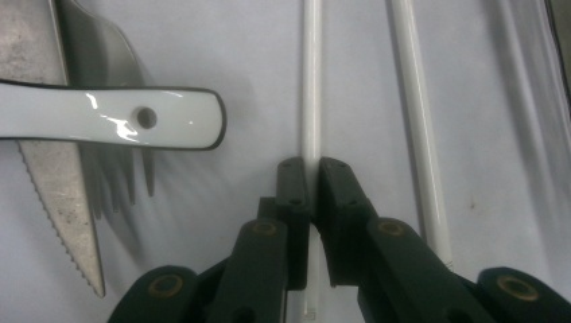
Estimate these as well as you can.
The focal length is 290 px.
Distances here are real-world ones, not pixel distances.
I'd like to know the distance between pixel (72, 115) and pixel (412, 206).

Around 11.8 centimeters, point to point.

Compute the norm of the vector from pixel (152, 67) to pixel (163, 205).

The distance is about 4.8 centimeters.

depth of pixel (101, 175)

I'd say 10.1 centimeters.

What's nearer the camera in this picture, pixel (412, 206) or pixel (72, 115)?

Pixel (72, 115) is closest.

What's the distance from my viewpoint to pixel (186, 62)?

Close to 9.7 centimeters.

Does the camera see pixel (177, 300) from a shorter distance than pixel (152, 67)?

yes

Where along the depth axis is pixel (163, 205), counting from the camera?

Approximately 10.6 centimeters.

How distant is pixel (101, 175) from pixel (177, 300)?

They're about 6.9 centimeters apart.

